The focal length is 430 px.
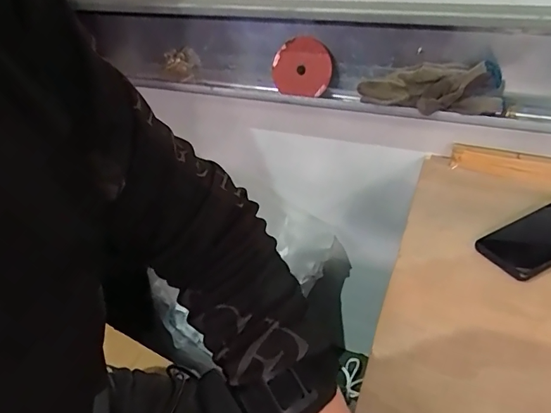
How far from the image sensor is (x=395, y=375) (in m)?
0.414

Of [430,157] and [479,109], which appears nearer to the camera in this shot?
[479,109]

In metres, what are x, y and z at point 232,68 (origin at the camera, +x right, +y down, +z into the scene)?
(-0.080, -0.256, 0.807)

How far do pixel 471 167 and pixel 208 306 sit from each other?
0.520 m

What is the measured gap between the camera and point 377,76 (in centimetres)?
70.6

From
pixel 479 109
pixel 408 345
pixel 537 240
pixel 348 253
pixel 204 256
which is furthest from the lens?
pixel 348 253

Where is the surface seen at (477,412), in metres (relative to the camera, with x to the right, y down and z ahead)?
(0.178, 0.181, 0.382)

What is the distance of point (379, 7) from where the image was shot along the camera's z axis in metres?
0.600

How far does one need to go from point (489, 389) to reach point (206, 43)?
2.334 feet

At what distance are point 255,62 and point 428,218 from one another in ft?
1.319

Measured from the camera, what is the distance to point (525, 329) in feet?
1.471

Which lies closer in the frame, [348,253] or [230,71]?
[230,71]

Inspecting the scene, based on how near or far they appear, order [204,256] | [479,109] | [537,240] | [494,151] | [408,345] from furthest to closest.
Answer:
[537,240]
[494,151]
[479,109]
[408,345]
[204,256]

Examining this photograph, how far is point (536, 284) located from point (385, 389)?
0.757 ft

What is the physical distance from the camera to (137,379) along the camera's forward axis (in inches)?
20.37

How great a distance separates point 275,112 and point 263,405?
1.823 feet

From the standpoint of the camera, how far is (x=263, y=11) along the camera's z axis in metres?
0.646

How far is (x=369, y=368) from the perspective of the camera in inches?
16.58

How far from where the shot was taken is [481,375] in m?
0.409

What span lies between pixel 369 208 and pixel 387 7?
378 mm

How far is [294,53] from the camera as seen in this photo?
711 millimetres

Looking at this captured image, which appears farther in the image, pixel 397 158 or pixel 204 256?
pixel 397 158

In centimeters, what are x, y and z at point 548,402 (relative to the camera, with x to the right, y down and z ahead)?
(24.4, 17.5, 38.7)
